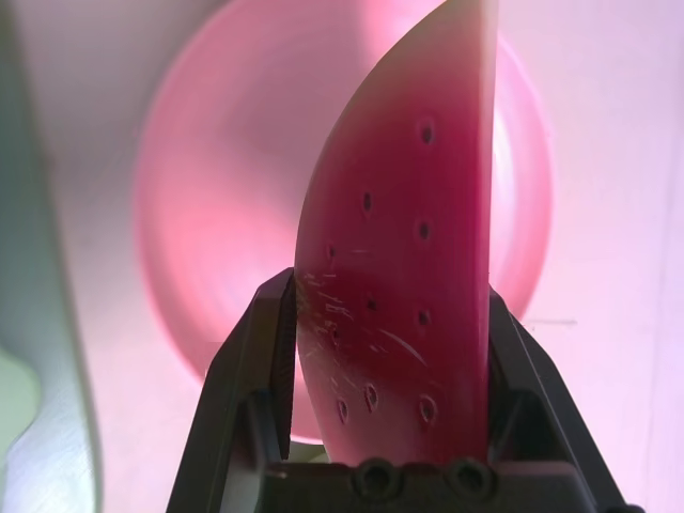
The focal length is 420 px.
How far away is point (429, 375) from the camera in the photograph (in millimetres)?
89

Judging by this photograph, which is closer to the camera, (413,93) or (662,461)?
(413,93)

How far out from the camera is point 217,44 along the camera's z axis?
0.15 metres

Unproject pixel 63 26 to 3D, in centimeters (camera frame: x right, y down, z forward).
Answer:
(-9.0, -7.6, 13.8)

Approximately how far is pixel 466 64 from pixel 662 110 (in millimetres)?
275

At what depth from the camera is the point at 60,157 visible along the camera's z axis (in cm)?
14.3

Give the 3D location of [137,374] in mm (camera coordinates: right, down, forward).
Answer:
(-78, 47, 165)

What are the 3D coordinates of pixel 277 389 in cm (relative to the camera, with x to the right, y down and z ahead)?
(-1.2, 2.7, 8.5)

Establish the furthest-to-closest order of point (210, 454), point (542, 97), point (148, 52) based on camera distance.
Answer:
point (542, 97) → point (148, 52) → point (210, 454)

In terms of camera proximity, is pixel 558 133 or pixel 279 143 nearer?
pixel 279 143

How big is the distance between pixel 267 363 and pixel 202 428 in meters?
0.02

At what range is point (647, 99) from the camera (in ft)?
0.85

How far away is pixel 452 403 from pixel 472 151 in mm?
50

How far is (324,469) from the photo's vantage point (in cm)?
6.4

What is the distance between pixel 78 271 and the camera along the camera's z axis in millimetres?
151

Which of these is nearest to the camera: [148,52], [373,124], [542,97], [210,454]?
[210,454]

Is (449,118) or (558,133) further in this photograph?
(558,133)

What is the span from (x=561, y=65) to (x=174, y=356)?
0.786 ft

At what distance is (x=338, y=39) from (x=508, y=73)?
3.50 inches

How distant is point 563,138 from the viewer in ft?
0.75

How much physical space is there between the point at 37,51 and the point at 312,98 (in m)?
0.09

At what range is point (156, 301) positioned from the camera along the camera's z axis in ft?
0.52

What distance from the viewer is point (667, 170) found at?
0.911ft
